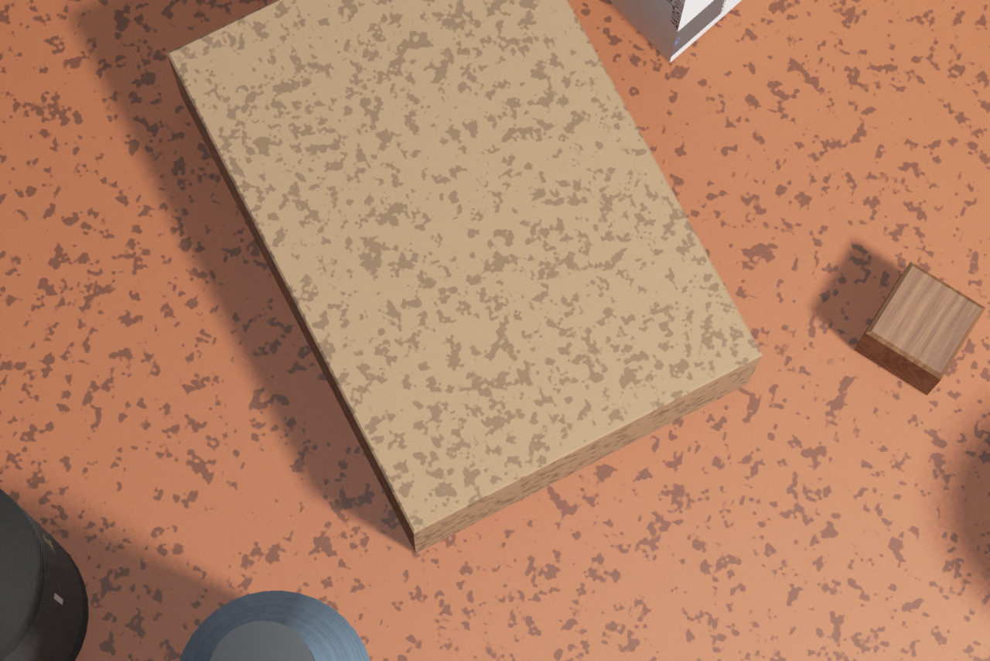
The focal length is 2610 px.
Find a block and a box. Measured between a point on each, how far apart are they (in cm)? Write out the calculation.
Block: pixel (920, 328), depth ≈ 89.3 cm
Box: pixel (465, 240), depth ≈ 87.7 cm
Offset in the image plane ≈ 15.8 cm
Depth offset = 89.3 − 87.7 = 1.6 cm
Distance = √(offset in the image plane² + depth offset²) = √(15.8² + 1.6²) = 15.9 cm
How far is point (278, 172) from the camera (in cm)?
88.2
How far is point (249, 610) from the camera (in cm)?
76.8
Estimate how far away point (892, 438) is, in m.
0.92
